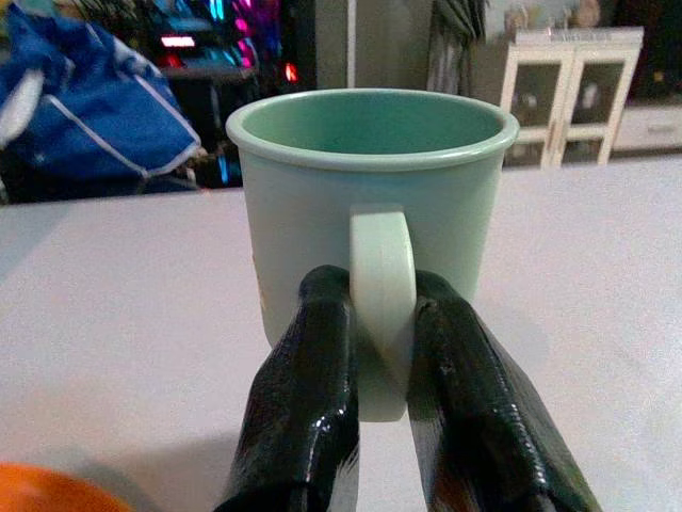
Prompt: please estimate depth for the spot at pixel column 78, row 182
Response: Approx. 65.6 cm

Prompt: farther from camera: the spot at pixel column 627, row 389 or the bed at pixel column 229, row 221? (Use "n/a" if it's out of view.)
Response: n/a

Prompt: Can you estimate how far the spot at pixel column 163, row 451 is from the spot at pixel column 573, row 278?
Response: Approx. 31.7 cm

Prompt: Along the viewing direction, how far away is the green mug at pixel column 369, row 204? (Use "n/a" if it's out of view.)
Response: Approx. 9.7 cm

